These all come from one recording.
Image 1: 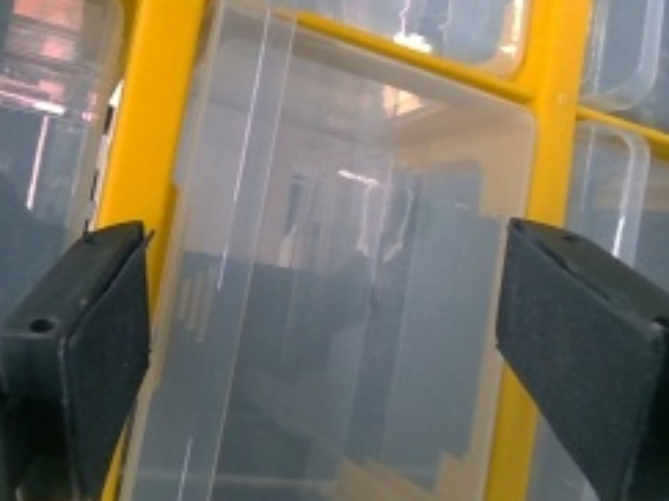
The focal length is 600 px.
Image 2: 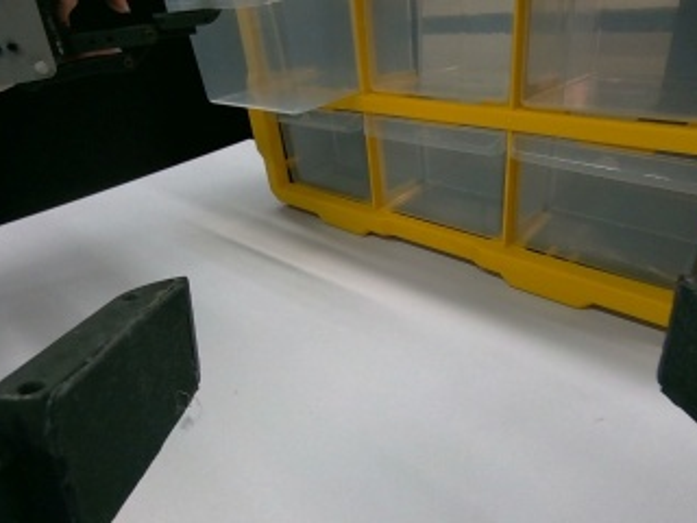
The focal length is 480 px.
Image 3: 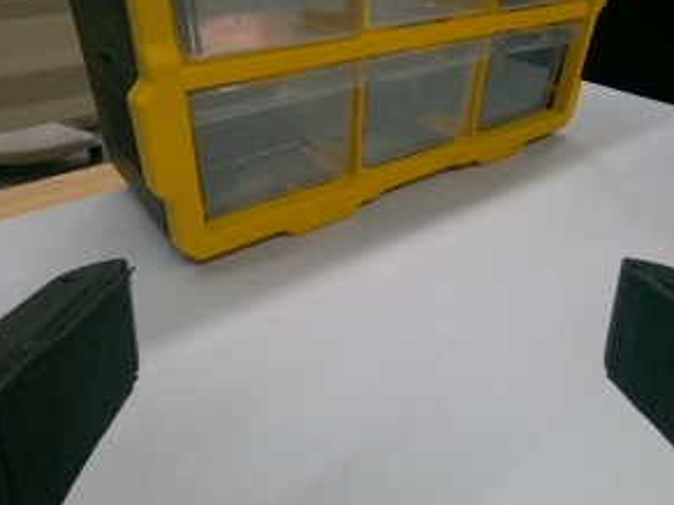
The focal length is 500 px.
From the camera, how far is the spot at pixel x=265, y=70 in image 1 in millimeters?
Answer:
The camera is 110 mm from the spot at pixel x=265, y=70 in image 1.
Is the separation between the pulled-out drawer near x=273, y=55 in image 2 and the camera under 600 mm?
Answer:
Yep
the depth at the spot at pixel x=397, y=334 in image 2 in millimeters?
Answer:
296 mm.
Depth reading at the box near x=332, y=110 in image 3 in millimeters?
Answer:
Somewhere near 323 mm.
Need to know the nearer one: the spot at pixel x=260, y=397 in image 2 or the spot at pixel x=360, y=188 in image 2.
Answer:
The spot at pixel x=260, y=397 in image 2.
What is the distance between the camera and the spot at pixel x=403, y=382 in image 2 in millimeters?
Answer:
Its depth is about 260 mm.
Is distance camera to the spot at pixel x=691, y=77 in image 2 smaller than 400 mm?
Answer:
Yep
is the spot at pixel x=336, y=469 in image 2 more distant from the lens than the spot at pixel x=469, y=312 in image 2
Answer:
Nope
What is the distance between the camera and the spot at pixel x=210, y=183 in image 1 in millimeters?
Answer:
Somewhere near 108 mm.
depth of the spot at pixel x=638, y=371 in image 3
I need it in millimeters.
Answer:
I'd say 77 mm.
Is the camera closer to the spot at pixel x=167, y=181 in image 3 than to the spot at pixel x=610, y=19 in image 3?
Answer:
Yep
